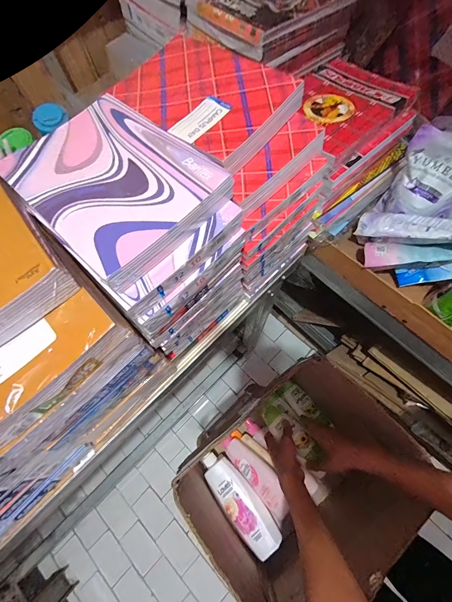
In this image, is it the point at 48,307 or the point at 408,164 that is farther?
the point at 408,164

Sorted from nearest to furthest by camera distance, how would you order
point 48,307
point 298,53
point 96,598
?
point 48,307, point 298,53, point 96,598

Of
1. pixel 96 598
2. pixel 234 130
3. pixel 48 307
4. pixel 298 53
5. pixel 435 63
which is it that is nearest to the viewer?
pixel 48 307

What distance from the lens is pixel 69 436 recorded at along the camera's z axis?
348 millimetres

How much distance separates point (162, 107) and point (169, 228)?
0.192 meters

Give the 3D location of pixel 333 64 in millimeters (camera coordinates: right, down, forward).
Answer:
(208, -455, 541)

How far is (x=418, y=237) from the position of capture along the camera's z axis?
47.4 centimetres

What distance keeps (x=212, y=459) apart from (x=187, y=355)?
1.129 ft

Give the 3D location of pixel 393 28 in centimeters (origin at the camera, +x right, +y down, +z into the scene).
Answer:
(33.9, -55.3, 57.0)

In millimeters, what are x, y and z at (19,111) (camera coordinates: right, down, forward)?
(-470, -433, 641)

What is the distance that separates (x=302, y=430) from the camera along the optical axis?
2.070 feet

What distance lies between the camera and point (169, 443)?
3.785 ft

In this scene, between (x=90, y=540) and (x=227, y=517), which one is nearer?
(x=227, y=517)

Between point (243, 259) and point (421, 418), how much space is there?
28.47 inches

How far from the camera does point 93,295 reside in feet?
0.912

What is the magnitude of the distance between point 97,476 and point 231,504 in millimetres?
749

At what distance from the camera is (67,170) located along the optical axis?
300mm

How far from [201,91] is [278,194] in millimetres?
159

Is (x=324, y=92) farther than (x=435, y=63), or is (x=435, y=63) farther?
(x=435, y=63)

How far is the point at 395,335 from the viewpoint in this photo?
579 mm

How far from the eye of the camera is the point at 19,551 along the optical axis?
3.246ft

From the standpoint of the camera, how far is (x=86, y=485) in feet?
3.543
